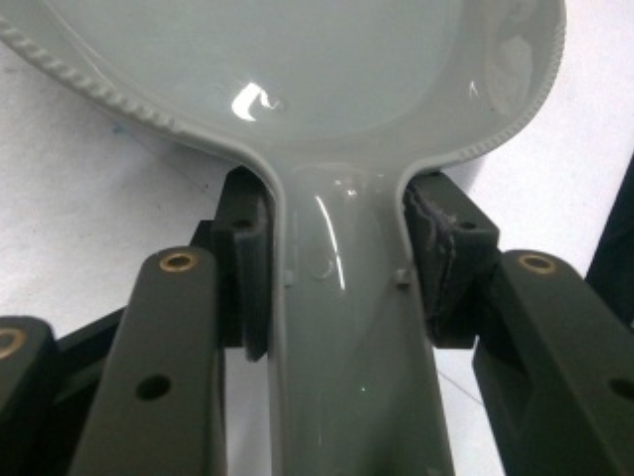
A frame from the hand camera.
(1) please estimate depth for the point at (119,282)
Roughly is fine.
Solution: 4 inches
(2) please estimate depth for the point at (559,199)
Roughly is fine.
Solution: 7 inches
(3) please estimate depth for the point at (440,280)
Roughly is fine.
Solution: 3 inches
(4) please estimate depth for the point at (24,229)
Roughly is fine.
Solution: 4 inches
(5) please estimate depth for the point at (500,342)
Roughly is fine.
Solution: 3 inches
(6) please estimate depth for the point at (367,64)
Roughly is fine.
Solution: 5 inches
